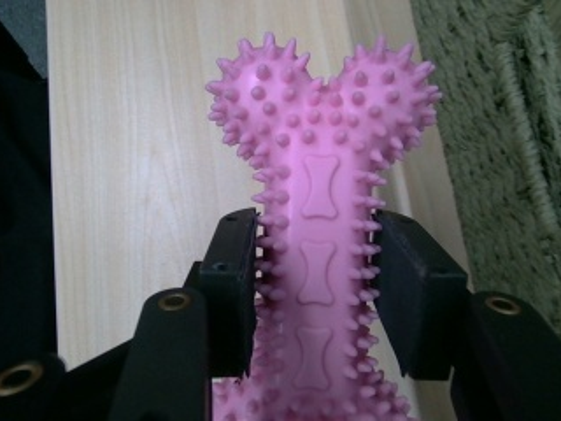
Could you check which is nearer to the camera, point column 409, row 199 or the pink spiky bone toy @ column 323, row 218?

pink spiky bone toy @ column 323, row 218

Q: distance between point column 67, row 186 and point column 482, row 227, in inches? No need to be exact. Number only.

10

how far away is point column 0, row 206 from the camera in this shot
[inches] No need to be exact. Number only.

12

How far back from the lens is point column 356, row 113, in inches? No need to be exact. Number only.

3

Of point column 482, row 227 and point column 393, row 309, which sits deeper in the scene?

point column 482, row 227

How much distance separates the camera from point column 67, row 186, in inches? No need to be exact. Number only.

9

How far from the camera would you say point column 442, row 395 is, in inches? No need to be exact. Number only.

8

